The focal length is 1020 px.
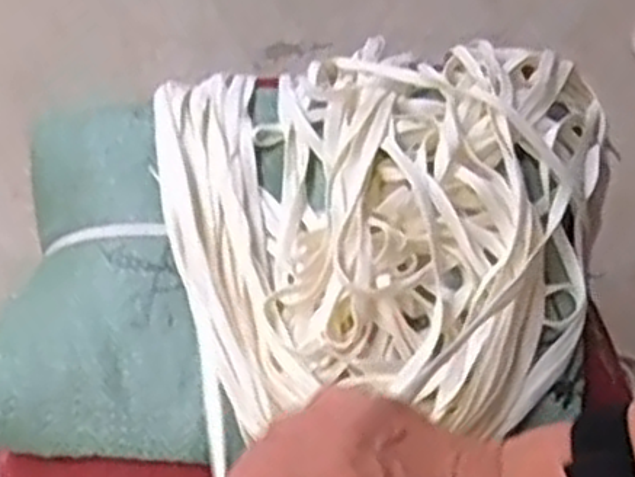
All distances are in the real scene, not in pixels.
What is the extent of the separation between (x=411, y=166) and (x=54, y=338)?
21.8 cm

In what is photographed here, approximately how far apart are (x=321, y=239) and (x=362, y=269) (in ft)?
0.110

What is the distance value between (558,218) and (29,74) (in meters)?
0.748

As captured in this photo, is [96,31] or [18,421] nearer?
[18,421]

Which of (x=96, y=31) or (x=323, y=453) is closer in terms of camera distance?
(x=323, y=453)

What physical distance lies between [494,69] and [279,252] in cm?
17.4

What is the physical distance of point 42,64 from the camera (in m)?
1.155

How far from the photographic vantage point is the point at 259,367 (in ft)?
1.772

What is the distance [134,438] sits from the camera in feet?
1.805

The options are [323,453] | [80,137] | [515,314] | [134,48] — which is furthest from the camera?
[134,48]

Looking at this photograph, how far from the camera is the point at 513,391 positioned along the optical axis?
0.529 metres

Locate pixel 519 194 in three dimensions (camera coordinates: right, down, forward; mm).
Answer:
(114, -25, 564)

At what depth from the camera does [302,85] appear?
64.9 centimetres

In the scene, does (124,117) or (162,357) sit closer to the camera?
(162,357)

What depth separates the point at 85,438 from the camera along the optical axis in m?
0.554

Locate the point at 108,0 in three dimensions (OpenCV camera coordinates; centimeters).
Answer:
(-23.9, -27.3, 119.3)

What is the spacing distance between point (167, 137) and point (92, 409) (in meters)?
0.170

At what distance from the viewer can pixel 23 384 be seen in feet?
1.849

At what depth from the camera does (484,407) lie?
1.706 feet

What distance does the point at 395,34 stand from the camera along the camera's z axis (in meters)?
1.179

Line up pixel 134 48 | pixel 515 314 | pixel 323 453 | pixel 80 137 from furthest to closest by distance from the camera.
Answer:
pixel 134 48
pixel 80 137
pixel 515 314
pixel 323 453

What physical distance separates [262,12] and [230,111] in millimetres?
572

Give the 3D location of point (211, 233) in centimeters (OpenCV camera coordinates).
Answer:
(-5.9, -0.3, 58.1)
